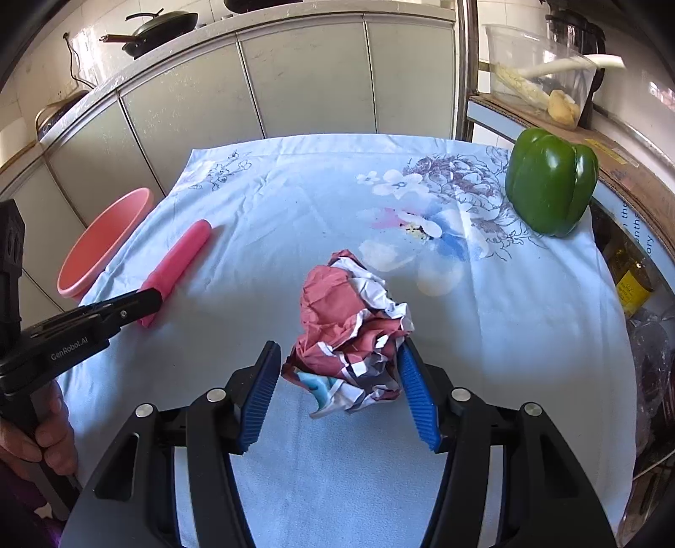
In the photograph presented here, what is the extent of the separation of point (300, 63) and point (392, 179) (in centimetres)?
67.1

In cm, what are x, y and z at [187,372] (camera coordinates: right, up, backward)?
(-9.8, -6.2, -14.0)

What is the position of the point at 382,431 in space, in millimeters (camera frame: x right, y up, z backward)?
(21, -75, -110)

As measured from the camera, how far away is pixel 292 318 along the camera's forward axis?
0.519ft

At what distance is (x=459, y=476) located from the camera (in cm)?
4.3

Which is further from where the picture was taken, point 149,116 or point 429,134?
point 429,134

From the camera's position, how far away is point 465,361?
0.13 meters

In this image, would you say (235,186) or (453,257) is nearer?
(453,257)

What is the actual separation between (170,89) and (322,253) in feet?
2.54

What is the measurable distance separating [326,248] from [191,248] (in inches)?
4.68

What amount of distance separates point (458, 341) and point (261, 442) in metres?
0.12

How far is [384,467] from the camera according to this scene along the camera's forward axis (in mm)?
98

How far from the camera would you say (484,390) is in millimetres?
113

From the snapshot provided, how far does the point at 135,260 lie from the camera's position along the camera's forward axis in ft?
0.72

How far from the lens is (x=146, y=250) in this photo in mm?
229

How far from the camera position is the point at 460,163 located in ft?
0.76

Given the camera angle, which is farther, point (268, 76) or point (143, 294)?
point (268, 76)

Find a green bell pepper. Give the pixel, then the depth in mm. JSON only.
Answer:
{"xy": [550, 181], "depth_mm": 134}
